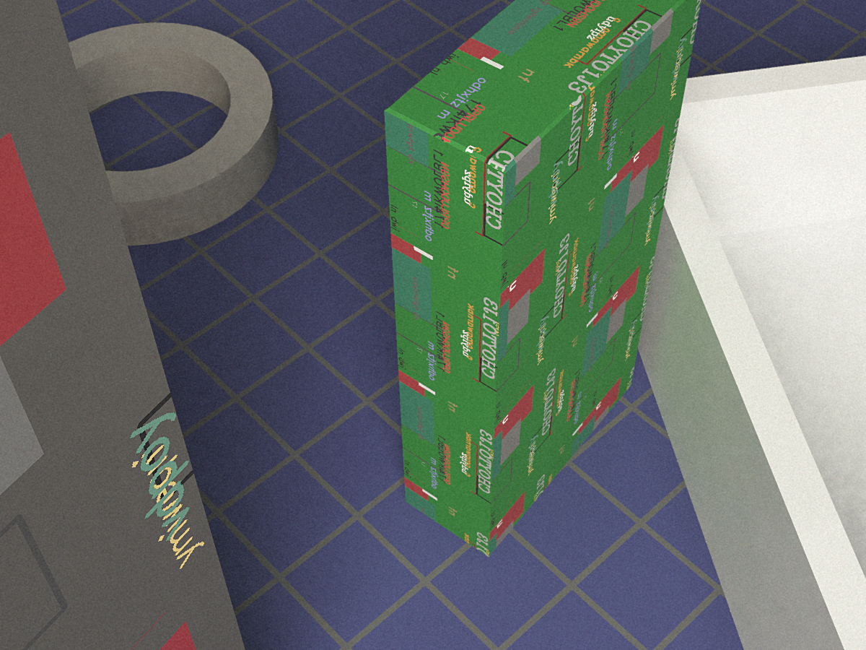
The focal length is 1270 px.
The box at pixel x=527, y=243 lies at a distance from the point at x=569, y=331 of about 0.066 metres.
Taking the point at x=569, y=331 as the reference, the point at x=801, y=120 is farther away by 0.088 metres.
Between the box at pixel x=527, y=243 and the point at x=279, y=231, the greater distance from the camera belongs to the point at x=279, y=231.
As the crow flies, the point at x=540, y=474 to the point at x=582, y=399 is 0.028 metres.
In this image, the depth of the point at x=582, y=399 is roughly 0.416 metres.
The point at x=540, y=474 appears at a camera distance of 0.418 metres.
The distance from the camera to the point at x=633, y=365 comes out to 0.448 metres.
The picture puts the point at x=413, y=113 at a depth of 0.293 metres.
